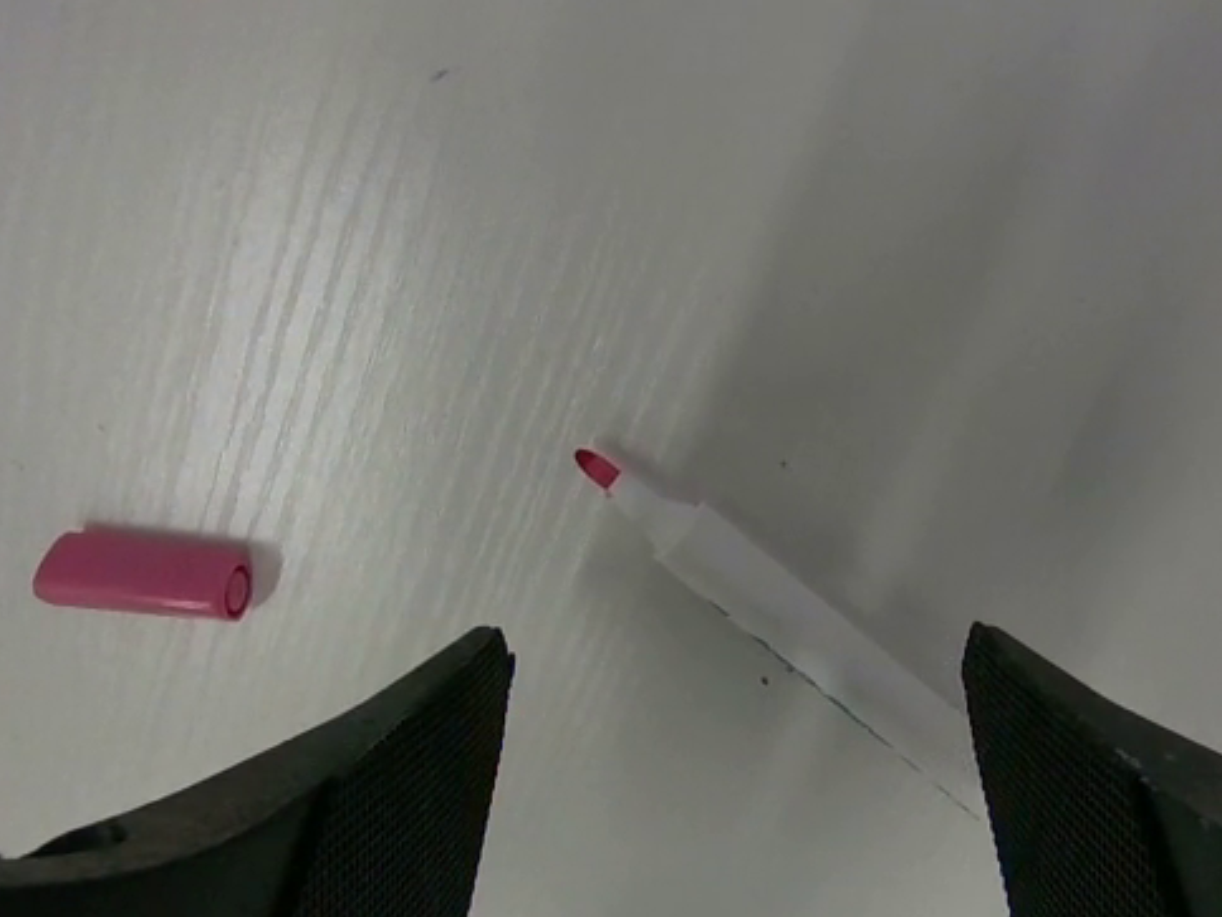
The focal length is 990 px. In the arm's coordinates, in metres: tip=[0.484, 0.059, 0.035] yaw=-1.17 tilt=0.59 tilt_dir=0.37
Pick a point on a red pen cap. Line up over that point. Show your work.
Red pen cap: pixel (99, 569)
Spot straight below the gripper: (729, 601)
Gap right in the picture ≈ -0.106 m
Gap up in the picture ≈ 0.008 m
Picture right, in the arm's axes = (cos(yaw), sin(yaw)) = (cos(-1.17), sin(-1.17)) = (0.390, -0.921)
Picture up, in the arm's axes = (-sin(yaw), cos(yaw)) = (0.921, 0.390)
Move = gap right · picture right + gap up · picture up = -0.106 · (0.390, -0.921) + 0.008 · (0.921, 0.390) = (-0.034, 0.101) m
Goal = tip + move = (0.484, 0.059) + (-0.034, 0.101) = (0.450, 0.160) m
Length of the move = √((-0.034)² + 0.101²) = 0.107 m
Lined up already (within 0.02 m)? 0.107 ≥ 0.02, so no
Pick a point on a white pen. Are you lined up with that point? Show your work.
White pen: pixel (715, 562)
Spot straight below the gripper: (729, 601)
Gap right in the picture ≈ -0.002 m
Gap up in the picture ≈ 0.007 m
Picture right, in the arm's axes = (cos(yaw), sin(yaw)) = (cos(-1.17), sin(-1.17)) = (0.390, -0.921)
Picture up, in the arm's axes = (-sin(yaw), cos(yaw)) = (0.921, 0.390)
Move = gap right · picture right + gap up · picture up = -0.002 · (0.390, -0.921) + 0.007 · (0.921, 0.390) = (0.006, 0.005) m
Goal = tip + move = (0.484, 0.059) + (0.006, 0.005) = (0.490, 0.064) m
Length of the move = √(0.006² + 0.005²) = 0.008 m
Lined up (within 0.02 m)? 0.008 < 0.02, so yes
